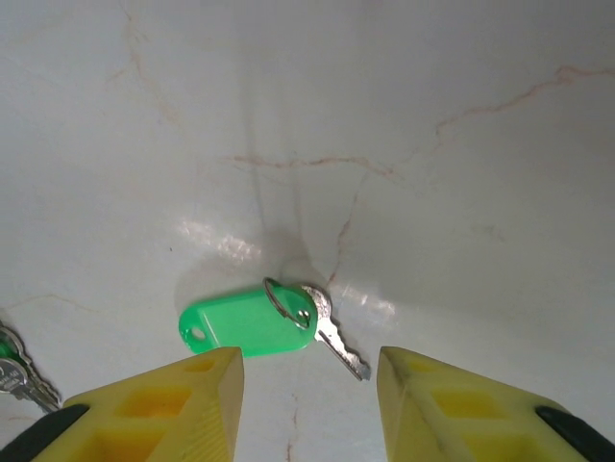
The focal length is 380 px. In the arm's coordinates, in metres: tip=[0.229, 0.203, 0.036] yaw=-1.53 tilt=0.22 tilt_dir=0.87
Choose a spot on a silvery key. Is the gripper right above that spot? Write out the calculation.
Silvery key: at (338, 342)
Going straight down, the gripper lands at: (323, 318)
Error right in the image ≈ 0.005 m
Error up in the image ≈ -0.008 m
Image right, in the arm's axes = (cos(yaw), sin(yaw)) = (cos(-1.53), sin(-1.53)) = (0.041, -0.999)
Image up, in the arm's axes = (-sin(yaw), cos(yaw)) = (0.999, 0.041)
Move = error right × image right + error up × image up = 0.005 × (0.041, -0.999) + (-0.008) × (0.999, 0.041) = (-0.008, -0.005) m
New position = tip + move = (0.229, 0.203) + (-0.008, -0.005) = (0.221, 0.198) m
Length of the move = √((-0.008)² + (-0.005)²) = 0.009 m
Lined up (within 0.02 m)? 0.009 < 0.02, so yes
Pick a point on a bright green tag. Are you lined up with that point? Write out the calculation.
Bright green tag: at (248, 325)
Going straight down, the gripper lands at: (323, 318)
Error right in the image ≈ -0.024 m
Error up in the image ≈ -0.005 m
Image right, in the arm's axes = (cos(yaw), sin(yaw)) = (cos(-1.53), sin(-1.53)) = (0.041, -0.999)
Image up, in the arm's axes = (-sin(yaw), cos(yaw)) = (0.999, 0.041)
Move = error right × image right + error up × image up = -0.024 × (0.041, -0.999) + (-0.005) × (0.999, 0.041) = (-0.006, 0.024) m
New position = tip + move = (0.229, 0.203) + (-0.006, 0.024) = (0.223, 0.227) m
Length of the move = √((-0.006)² + 0.024²) = 0.025 m
Lined up (within 0.02 m)? 0.025 ≥ 0.02, so no
